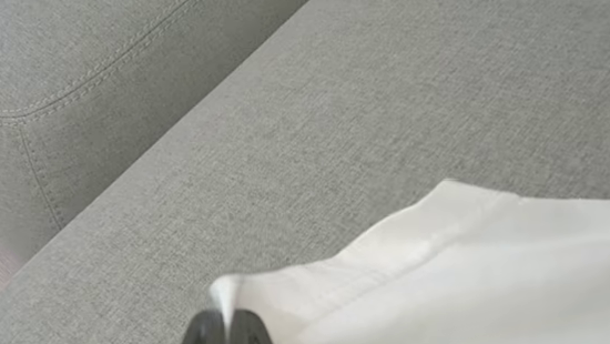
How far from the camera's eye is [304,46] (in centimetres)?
30.2

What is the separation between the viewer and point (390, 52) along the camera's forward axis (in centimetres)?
27.4

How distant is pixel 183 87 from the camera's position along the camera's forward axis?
15.61 inches

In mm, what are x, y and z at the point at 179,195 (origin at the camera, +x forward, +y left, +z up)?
(243, 57, -10)

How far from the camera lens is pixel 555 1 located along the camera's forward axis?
276mm

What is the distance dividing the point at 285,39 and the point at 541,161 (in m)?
0.156

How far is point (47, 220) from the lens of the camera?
373 mm

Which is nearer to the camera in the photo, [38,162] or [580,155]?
[580,155]

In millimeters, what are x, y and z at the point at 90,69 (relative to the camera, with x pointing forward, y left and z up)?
(363, 143, 69)

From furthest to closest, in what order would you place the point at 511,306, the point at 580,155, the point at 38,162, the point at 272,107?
the point at 38,162 > the point at 272,107 > the point at 580,155 > the point at 511,306

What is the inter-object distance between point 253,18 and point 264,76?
0.490 feet

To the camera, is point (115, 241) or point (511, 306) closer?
point (511, 306)

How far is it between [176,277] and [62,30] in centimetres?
24.4

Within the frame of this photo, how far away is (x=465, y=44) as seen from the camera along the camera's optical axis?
0.266m

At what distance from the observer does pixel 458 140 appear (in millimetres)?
228

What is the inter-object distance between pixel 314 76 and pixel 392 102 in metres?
0.046

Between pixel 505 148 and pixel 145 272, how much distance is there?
147 mm

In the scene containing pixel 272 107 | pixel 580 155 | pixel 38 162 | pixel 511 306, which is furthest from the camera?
pixel 38 162

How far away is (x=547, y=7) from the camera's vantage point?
27.4 cm

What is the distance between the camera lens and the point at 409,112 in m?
0.244

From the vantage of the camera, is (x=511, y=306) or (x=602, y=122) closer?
(x=511, y=306)

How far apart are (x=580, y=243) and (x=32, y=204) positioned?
13.26 inches

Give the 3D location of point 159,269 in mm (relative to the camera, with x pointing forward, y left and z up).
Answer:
(212, 59, -38)
